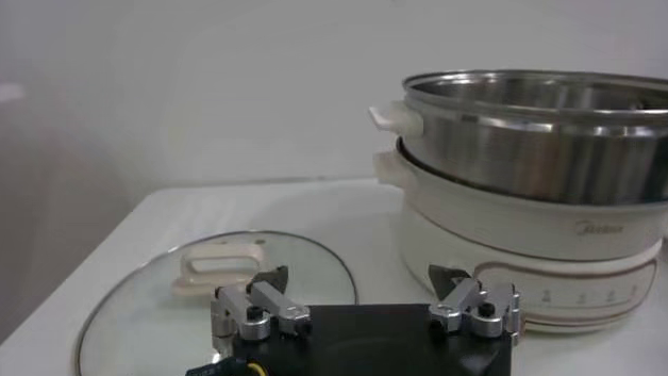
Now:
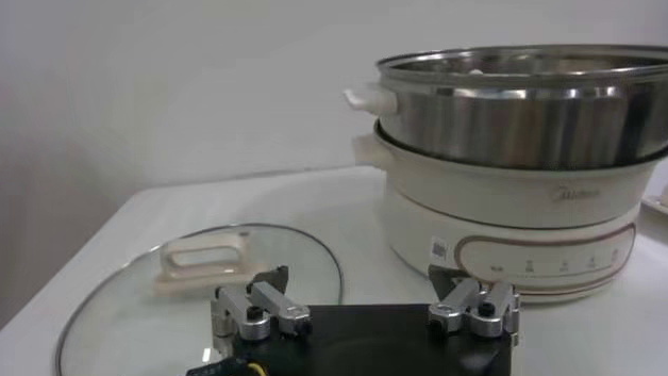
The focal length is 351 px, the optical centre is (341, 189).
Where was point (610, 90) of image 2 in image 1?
[638, 129]
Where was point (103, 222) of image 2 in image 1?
[121, 218]
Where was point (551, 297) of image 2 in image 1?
[566, 328]
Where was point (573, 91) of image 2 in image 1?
[601, 128]
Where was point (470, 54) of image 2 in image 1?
[496, 76]
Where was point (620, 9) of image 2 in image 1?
[647, 36]
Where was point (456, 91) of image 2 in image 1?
[482, 119]
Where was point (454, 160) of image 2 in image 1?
[478, 187]
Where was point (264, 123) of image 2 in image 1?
[284, 131]
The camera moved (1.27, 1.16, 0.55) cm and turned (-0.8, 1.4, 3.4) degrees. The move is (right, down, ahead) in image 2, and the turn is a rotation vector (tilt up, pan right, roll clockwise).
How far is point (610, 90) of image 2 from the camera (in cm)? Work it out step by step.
Same point in image 1: (638, 129)
Lens distortion: small
With the camera's turn undone = (638, 129) rotated by (0.8, -1.4, -3.4) degrees = (620, 108)
Shift in y = 108 - 90 = 18 px
Pixels from centre = 108 - 189 = -81 px
Depth = (focal length * move down - pixels from centre * move ahead) / shift = (351 * 1.16 - (-81) * 0.55) / 18 = (407.16 - (-44.55)) / 18 = 451.71 / 18 = 25.1 cm
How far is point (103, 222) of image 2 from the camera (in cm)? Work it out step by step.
Same point in image 1: (121, 218)
Lens distortion: small
With the camera's turn undone = (121, 218) rotated by (0.8, -1.4, -3.4) degrees = (111, 227)
Shift in x = 111 - 103 = 8 px, too small to triangulate
Depth by eye: about 68.9 cm
